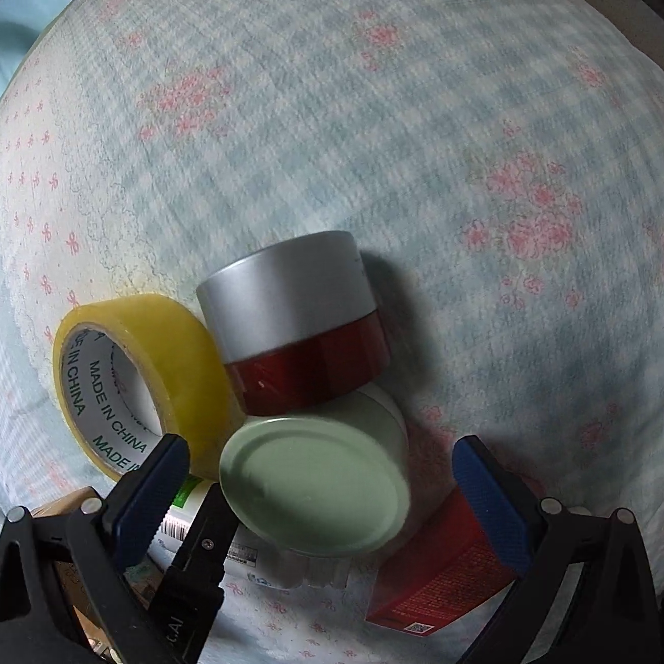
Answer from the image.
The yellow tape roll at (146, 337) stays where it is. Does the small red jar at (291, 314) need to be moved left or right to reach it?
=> left
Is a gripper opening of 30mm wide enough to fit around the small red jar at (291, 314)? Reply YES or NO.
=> NO
